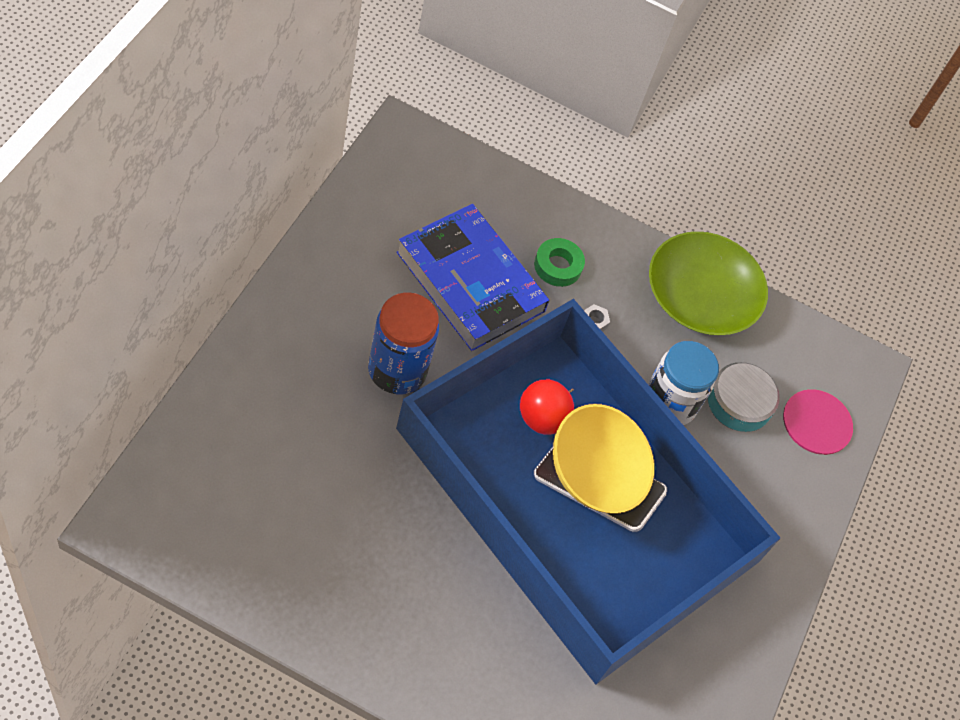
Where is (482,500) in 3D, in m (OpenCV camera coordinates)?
(0.003, 0.157, 1.557)

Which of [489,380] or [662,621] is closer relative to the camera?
[662,621]

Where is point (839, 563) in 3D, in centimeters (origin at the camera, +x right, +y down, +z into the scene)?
(68.7, 38.9, 266.3)

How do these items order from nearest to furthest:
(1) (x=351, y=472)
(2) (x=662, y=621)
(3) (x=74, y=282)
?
1. (3) (x=74, y=282)
2. (2) (x=662, y=621)
3. (1) (x=351, y=472)

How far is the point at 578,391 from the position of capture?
173.1cm

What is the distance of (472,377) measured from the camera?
5.489 feet

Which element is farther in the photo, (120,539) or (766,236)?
(766,236)

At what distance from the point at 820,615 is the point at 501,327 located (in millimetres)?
1175

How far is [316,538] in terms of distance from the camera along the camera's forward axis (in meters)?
1.582

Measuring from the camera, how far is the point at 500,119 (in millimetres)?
3075

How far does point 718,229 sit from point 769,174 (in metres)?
0.213

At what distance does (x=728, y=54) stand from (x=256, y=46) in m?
1.963

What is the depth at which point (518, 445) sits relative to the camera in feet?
5.511

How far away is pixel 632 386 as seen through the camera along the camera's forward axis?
1.682m

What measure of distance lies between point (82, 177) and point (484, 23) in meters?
1.865

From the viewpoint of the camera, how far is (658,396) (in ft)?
5.549

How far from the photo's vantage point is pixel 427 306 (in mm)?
1610
